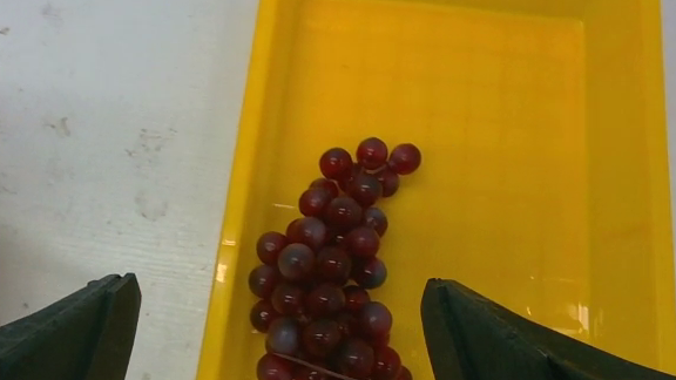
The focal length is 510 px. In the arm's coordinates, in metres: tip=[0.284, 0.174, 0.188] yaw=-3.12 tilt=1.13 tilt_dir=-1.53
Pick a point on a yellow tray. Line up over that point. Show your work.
Yellow tray: pixel (470, 48)
Going straight down, the gripper lands at: (289, 314)
Offset right in the image ≈ 0.131 m
Offset up in the image ≈ 0.195 m
Image right, in the arm's axes = (cos(yaw), sin(yaw)) = (cos(-3.12), sin(-3.12)) = (-1.000, -0.022)
Image up, in the arm's axes = (-sin(yaw), cos(yaw)) = (0.022, -1.000)
Move = offset right × image right + offset up × image up = 0.131 × (-1.000, -0.022) + 0.195 × (0.022, -1.000) = (-0.127, -0.198) m
Target = tip + move = (0.284, 0.174) + (-0.127, -0.198) = (0.157, -0.024) m
Distance to move = √((-0.127)² + (-0.198)²) = 0.235 m
Already lined up (within 0.02 m)? 0.235 ≥ 0.02, so no
